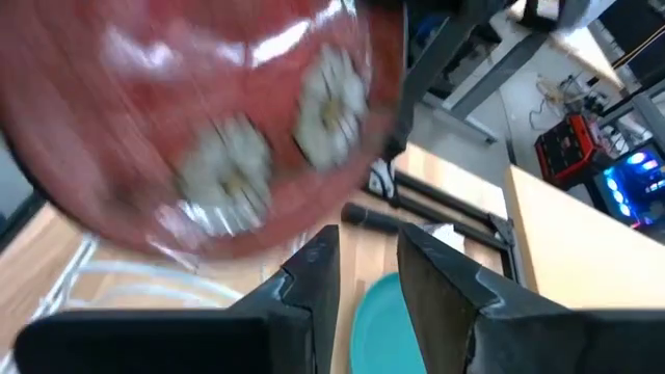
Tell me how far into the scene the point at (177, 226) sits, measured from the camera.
About 160 mm
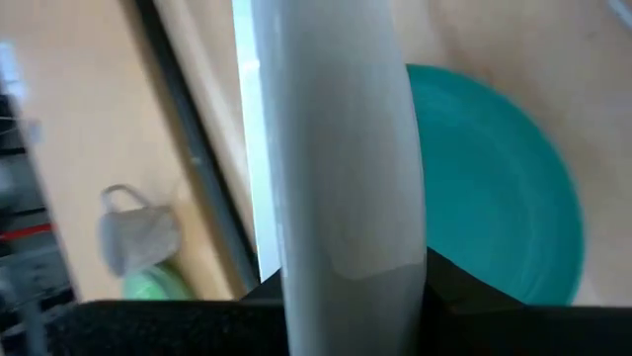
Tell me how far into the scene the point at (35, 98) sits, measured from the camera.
About 849 mm
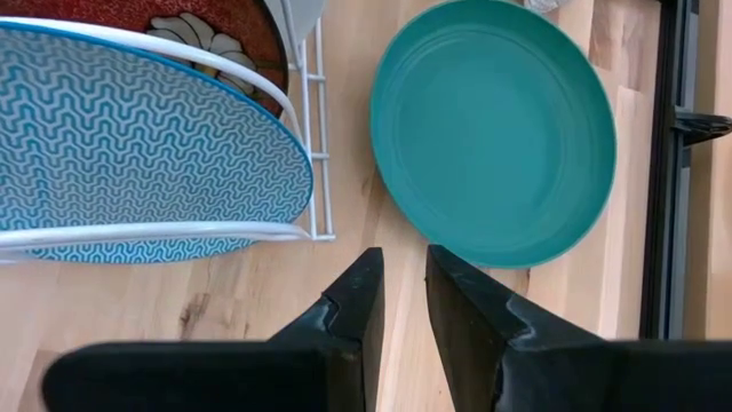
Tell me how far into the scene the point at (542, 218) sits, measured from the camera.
About 366 mm
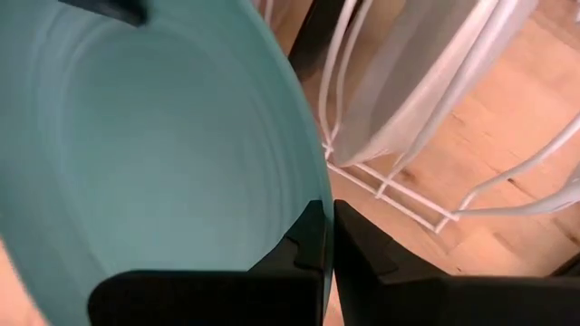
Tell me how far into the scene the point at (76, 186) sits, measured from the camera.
About 193 mm
